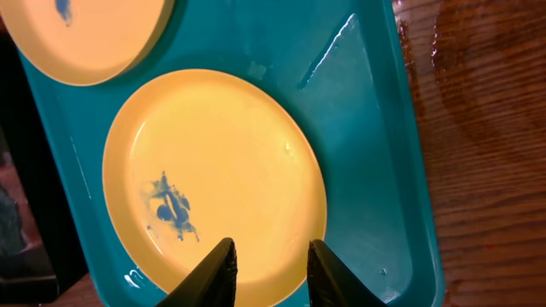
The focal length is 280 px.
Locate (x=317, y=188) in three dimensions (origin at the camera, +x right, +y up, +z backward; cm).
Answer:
(3.2, -2.5, -18.8)

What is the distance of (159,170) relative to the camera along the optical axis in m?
0.232

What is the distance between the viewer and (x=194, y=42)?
0.203 metres

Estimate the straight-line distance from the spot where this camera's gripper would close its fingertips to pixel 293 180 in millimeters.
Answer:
103

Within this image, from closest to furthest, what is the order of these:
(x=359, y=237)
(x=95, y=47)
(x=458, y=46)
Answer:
(x=458, y=46) → (x=359, y=237) → (x=95, y=47)

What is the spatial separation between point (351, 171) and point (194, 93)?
12.8 centimetres

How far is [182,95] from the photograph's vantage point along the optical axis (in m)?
0.213

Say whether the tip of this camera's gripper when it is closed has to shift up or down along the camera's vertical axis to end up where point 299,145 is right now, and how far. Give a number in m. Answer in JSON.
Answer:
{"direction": "up", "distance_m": 0.040}

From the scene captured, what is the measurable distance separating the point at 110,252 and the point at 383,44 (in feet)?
0.974

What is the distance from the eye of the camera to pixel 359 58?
171 millimetres

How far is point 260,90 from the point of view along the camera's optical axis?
185 mm

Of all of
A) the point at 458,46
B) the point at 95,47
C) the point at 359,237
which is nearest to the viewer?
the point at 458,46

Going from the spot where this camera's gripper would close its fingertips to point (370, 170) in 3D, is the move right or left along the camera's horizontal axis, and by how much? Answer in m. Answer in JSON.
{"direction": "right", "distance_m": 0.065}

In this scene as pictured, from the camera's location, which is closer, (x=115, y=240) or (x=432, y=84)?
(x=432, y=84)

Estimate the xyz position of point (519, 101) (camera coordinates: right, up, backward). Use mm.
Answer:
(137, 28, -150)

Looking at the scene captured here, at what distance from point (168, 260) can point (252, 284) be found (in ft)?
0.264

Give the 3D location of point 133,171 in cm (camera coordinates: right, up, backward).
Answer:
(-11.9, -1.7, -24.0)

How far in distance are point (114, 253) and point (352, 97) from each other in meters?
0.262

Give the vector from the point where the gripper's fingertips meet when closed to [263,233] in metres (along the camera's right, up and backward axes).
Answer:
(-0.005, -0.027, -0.116)

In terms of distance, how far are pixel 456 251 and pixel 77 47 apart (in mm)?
328

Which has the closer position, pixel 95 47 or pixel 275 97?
pixel 275 97

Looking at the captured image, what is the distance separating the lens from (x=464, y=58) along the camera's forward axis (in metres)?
0.155

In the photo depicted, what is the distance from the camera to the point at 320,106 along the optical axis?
0.601 ft

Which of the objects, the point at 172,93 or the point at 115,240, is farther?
the point at 115,240

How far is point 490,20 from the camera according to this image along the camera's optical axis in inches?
5.84

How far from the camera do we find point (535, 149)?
0.498ft

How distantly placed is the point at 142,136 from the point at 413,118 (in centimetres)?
20.2
